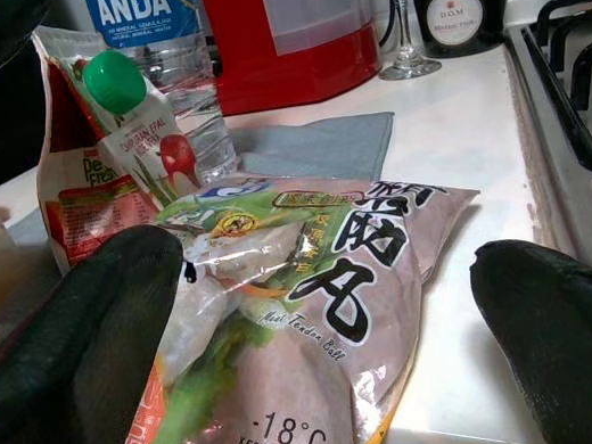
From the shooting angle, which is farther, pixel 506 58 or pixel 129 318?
pixel 506 58

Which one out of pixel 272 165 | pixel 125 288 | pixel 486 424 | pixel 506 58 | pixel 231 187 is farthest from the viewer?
pixel 506 58

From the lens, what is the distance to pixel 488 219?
0.649 ft

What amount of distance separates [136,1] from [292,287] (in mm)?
183

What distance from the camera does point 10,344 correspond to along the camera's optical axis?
5.9cm

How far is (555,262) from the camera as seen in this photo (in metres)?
0.080

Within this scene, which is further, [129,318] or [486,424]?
[486,424]

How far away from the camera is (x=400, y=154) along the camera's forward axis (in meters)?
0.286

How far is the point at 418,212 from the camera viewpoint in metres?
0.166

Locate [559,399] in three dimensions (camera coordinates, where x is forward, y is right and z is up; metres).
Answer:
(0.075, 0.043, -0.029)

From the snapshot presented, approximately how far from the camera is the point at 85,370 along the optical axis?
61 mm

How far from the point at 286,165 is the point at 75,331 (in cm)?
24.4

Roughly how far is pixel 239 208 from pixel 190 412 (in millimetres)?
89

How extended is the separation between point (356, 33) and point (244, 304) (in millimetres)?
377

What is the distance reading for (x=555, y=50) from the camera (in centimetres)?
31.9

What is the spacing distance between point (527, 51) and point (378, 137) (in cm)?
17.9

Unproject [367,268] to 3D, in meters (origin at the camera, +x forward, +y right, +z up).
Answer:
(0.144, 0.022, -0.014)

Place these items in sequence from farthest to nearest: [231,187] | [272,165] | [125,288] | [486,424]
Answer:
[272,165], [231,187], [486,424], [125,288]

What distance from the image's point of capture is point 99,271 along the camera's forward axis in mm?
72

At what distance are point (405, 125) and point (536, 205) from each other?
0.147 meters

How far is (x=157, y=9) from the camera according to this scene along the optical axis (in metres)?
0.237

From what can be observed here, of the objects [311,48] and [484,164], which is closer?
[484,164]

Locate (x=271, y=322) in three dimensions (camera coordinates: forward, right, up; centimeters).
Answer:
(13.3, -0.7, -2.9)
